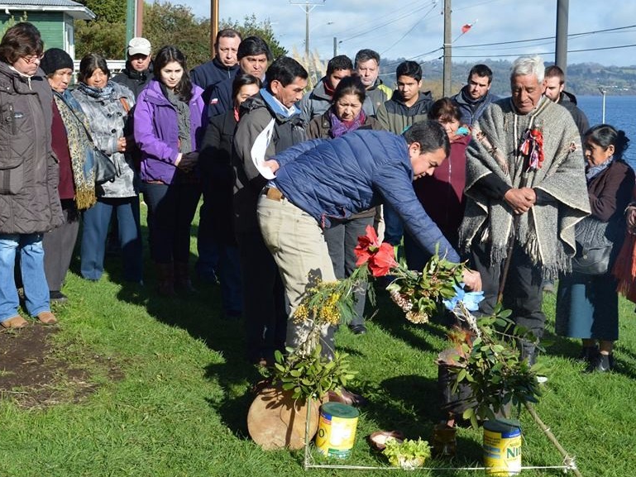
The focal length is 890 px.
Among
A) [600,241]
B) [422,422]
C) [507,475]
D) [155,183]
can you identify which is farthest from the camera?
[155,183]

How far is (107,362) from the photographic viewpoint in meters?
6.35

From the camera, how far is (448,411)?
5.41 m

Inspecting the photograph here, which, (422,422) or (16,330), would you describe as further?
(16,330)

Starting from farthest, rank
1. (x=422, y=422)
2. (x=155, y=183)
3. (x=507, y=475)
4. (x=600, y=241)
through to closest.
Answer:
(x=155, y=183) → (x=600, y=241) → (x=422, y=422) → (x=507, y=475)

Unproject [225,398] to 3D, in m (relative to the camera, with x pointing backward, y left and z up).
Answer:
(-5.82, 0.60, -1.04)

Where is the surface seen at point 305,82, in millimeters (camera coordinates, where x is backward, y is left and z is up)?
(-6478, 89, 1132)

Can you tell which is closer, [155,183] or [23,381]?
[23,381]

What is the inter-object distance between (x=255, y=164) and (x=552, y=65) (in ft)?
12.3

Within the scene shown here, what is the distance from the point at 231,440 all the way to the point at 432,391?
1580mm

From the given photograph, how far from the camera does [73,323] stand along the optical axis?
277 inches

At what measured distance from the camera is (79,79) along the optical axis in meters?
8.26

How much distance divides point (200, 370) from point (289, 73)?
7.16 ft

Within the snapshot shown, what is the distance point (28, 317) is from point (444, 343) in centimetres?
330

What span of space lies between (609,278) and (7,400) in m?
4.37

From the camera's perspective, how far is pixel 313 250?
528 cm

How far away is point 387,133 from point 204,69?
13.7 feet

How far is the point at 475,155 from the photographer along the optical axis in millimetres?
6270

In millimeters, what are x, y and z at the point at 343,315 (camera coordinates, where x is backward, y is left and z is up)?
(-4881, -140, -420)

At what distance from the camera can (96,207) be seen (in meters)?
8.30

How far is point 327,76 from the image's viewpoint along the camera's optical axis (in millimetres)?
8446

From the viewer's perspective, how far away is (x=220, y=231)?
7.75 m
